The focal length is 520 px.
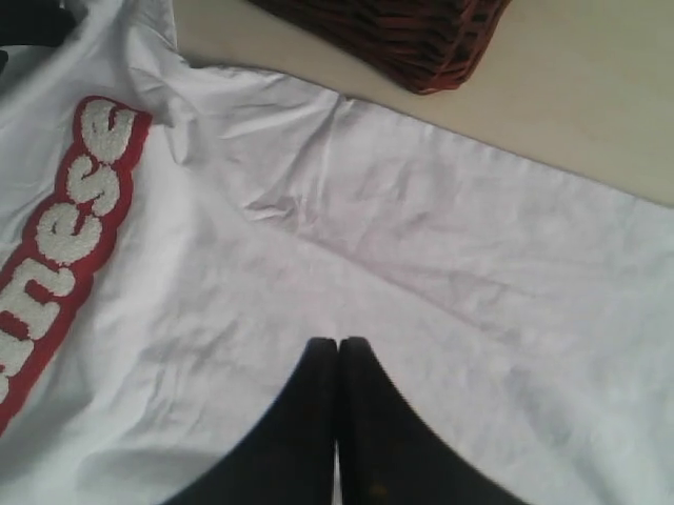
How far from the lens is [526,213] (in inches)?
12.36

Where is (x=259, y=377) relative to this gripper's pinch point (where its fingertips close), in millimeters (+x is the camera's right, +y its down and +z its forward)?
(-45, 56, 192)

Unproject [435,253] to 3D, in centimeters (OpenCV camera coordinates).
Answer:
(6.1, 1.3, 31.5)

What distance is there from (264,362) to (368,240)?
0.097 metres

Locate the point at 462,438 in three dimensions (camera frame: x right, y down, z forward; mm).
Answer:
(72, 117, 295)

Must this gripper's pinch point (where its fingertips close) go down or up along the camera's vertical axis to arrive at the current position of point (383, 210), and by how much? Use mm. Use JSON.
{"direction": "up", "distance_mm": 45}

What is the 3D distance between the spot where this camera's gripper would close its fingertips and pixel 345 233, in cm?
20.5

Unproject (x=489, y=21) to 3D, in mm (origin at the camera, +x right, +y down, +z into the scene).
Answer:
(84, -114, 285)

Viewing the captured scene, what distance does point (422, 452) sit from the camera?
7.3 centimetres

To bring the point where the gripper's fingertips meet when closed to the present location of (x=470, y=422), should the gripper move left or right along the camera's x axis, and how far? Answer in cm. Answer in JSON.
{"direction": "right", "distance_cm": 7.7}

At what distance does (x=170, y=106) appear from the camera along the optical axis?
1.155ft

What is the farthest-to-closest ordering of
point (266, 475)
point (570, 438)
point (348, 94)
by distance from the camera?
point (348, 94) → point (570, 438) → point (266, 475)

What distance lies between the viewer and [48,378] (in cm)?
32.6

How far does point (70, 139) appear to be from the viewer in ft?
1.163

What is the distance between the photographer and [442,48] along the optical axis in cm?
28.9

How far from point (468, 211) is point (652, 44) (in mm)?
157

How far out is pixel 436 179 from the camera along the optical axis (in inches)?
12.73

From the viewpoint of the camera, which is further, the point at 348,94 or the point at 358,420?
the point at 348,94

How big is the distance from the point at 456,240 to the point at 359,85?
0.119m

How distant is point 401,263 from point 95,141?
8.67 inches

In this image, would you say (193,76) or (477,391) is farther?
(193,76)

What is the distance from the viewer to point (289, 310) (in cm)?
31.8

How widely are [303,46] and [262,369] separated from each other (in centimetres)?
21.2

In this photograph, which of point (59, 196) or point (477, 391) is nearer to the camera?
point (477, 391)

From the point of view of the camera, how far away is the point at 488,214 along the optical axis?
0.316 meters

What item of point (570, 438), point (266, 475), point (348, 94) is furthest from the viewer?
point (348, 94)

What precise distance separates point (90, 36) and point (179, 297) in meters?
0.198
